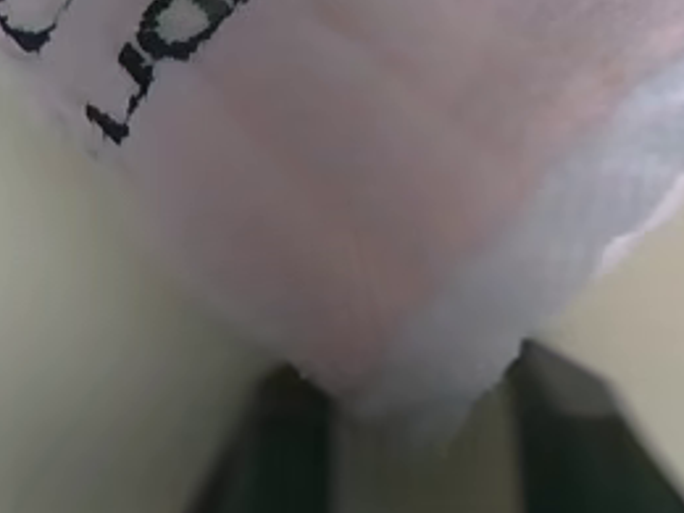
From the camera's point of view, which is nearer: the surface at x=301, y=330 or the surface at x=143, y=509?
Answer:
the surface at x=301, y=330
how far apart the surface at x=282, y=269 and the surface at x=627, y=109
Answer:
~4.0 centimeters
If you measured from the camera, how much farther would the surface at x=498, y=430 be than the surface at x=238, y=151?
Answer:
~2.2 centimeters
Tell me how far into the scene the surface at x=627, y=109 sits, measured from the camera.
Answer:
~10.4 centimeters
